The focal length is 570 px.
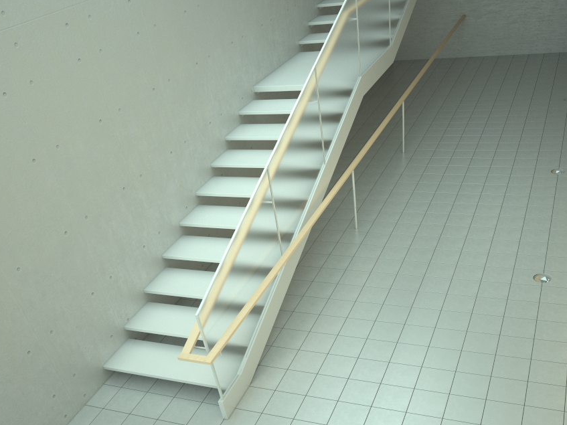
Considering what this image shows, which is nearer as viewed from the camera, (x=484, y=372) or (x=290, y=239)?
(x=484, y=372)

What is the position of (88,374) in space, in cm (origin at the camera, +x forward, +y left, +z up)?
(559, 197, -158)

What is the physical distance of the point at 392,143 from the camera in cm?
1073

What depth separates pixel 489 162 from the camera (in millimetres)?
9414

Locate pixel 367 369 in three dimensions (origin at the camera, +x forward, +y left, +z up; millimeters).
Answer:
(5381, -817, -1481)

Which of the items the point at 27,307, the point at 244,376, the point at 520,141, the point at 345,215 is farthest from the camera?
the point at 520,141

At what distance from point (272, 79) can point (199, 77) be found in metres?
1.70

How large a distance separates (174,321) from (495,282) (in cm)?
360

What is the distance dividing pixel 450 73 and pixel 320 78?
798 cm

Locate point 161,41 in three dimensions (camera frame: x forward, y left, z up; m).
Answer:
(6.88, 1.27, 1.70)

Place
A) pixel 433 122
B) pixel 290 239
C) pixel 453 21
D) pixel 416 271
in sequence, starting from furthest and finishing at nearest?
pixel 453 21
pixel 433 122
pixel 416 271
pixel 290 239

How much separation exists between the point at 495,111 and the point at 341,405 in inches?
317

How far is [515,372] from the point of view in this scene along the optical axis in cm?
504

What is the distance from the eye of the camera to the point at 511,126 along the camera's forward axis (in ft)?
34.8

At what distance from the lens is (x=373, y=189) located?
916 centimetres

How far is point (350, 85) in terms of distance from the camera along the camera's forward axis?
25.8 ft

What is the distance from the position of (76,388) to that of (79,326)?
615mm

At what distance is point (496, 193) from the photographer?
8.42m

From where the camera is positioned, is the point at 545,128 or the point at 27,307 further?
the point at 545,128

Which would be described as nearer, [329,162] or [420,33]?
[329,162]

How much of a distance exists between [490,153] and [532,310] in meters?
4.34

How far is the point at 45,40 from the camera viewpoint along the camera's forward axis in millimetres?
5390

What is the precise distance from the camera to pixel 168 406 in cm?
531
